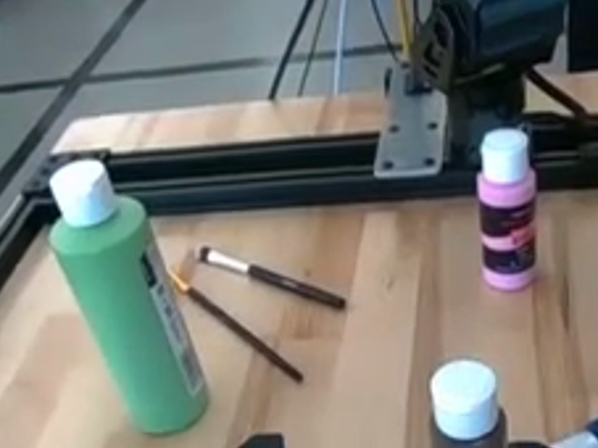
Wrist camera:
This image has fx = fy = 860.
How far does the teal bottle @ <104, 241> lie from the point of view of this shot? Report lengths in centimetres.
Roughly 41.4 cm.

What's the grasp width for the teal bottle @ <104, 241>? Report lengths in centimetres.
4.6 cm wide.

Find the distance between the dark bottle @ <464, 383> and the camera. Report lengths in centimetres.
Roughly 35.2 cm.

